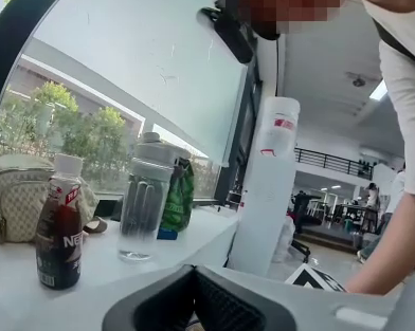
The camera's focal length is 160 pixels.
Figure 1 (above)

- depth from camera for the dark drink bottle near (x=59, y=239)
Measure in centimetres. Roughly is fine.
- Estimated at 12 cm.
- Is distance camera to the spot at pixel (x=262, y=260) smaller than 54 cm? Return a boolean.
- false
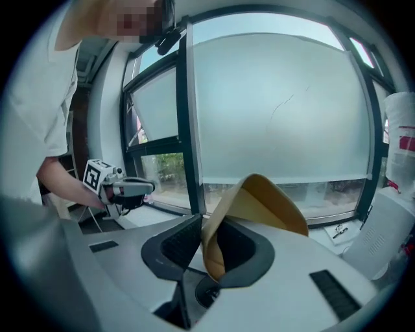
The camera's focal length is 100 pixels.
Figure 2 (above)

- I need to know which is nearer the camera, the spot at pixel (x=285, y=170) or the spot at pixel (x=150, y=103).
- The spot at pixel (x=285, y=170) is closest.
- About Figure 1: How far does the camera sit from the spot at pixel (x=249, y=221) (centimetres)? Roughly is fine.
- Roughly 104 cm from the viewpoint.
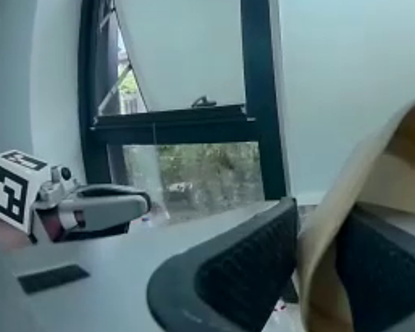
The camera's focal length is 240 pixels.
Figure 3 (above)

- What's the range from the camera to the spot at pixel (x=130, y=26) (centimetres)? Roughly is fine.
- It's roughly 109 cm from the lens.
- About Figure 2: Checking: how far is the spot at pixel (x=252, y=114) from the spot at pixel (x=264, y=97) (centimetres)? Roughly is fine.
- ~14 cm
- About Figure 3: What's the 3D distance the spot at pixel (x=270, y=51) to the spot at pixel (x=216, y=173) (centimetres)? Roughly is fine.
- approx 54 cm
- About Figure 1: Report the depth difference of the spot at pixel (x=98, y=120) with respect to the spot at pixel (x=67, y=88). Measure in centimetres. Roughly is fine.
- That's about 11 cm.
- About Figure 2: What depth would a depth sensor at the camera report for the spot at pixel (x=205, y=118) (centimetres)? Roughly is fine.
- About 66 cm from the camera.
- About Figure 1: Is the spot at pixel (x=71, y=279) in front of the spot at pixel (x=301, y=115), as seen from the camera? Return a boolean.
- true
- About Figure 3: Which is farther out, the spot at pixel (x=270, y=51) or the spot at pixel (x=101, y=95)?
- the spot at pixel (x=101, y=95)
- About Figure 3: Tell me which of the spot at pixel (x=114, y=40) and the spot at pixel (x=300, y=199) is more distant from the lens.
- The spot at pixel (x=114, y=40) is farther.
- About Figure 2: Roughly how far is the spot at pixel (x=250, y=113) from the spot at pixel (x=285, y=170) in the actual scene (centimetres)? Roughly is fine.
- It's about 44 cm.
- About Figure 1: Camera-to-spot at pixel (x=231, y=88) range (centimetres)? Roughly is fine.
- About 153 cm from the camera.
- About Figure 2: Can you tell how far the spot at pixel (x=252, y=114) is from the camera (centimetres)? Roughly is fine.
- Its depth is about 55 cm.
